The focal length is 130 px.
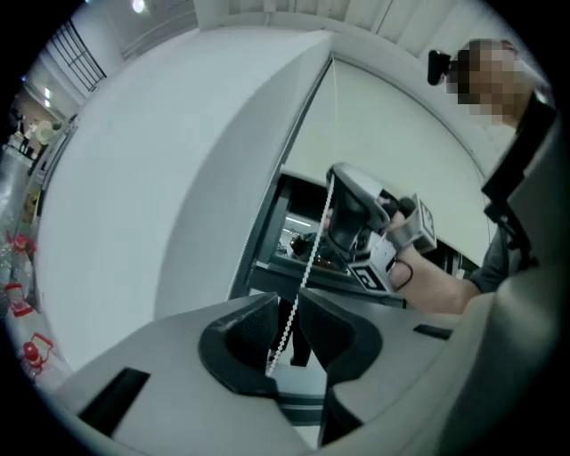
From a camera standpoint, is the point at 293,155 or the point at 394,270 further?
the point at 293,155

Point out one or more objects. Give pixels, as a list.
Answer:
- chain [313,250]

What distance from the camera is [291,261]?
0.372 m

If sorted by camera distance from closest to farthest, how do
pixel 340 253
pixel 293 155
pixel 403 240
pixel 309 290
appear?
pixel 309 290 < pixel 403 240 < pixel 340 253 < pixel 293 155

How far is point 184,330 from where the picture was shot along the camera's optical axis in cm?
4.3

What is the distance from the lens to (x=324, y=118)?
37.9 centimetres

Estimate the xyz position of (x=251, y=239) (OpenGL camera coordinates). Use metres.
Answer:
(-0.087, -0.031, -0.336)

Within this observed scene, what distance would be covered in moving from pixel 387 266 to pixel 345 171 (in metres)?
0.139

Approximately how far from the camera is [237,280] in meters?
0.325

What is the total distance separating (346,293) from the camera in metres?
0.358

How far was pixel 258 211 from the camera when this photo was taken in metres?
0.342

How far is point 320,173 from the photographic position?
13.31 inches

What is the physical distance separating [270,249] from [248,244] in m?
0.058

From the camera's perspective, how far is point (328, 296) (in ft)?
0.275

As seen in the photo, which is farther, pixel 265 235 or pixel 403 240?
pixel 265 235

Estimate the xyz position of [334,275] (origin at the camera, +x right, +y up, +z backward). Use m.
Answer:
(0.143, -0.143, -0.369)

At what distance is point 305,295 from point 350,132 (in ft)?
1.682

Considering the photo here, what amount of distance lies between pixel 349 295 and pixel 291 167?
403 millimetres
